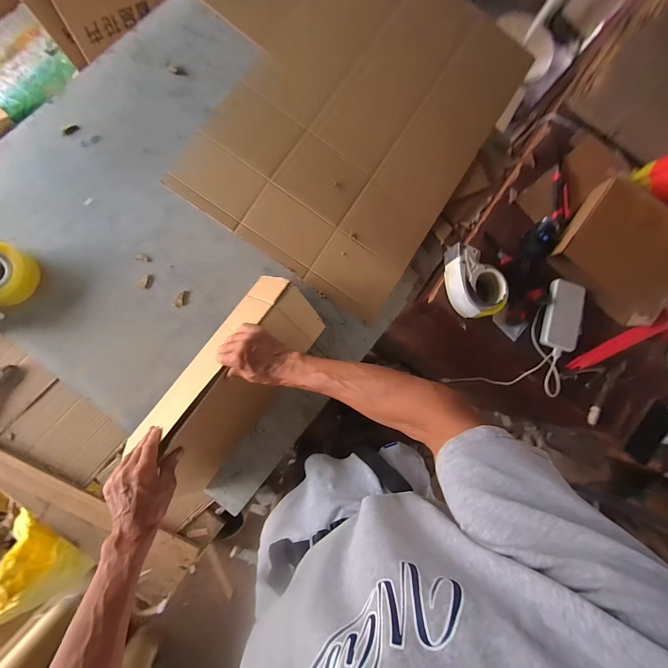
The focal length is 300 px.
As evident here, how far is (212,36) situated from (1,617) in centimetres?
137.3

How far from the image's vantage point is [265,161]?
702mm

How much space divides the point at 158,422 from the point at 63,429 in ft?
0.644

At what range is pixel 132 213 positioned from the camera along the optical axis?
69.5cm

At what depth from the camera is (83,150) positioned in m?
0.694

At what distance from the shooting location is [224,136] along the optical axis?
0.680 metres

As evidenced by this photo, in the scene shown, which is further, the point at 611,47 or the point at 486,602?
the point at 611,47

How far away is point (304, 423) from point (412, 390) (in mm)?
396

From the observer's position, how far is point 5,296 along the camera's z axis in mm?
616

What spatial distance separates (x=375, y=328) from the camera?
0.738 m

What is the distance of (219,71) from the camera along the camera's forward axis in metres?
0.755

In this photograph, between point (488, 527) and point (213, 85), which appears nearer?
point (488, 527)

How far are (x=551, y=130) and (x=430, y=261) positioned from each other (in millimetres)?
496

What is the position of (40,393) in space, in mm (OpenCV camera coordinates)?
(-615, 126, 633)

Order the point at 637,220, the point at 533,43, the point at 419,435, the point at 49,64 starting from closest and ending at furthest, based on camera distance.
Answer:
the point at 419,435
the point at 637,220
the point at 49,64
the point at 533,43

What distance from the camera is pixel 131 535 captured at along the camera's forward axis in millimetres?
414

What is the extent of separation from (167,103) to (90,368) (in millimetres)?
644

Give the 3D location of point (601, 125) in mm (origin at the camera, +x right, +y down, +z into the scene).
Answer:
(754, -583, 832)

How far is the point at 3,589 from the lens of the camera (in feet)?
1.944

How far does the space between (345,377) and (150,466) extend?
0.332 m

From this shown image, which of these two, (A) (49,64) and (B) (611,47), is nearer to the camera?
(B) (611,47)

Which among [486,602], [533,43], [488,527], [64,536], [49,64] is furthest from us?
[533,43]

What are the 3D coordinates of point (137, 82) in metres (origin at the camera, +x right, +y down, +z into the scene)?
(-0.463, -0.592, 0.715)
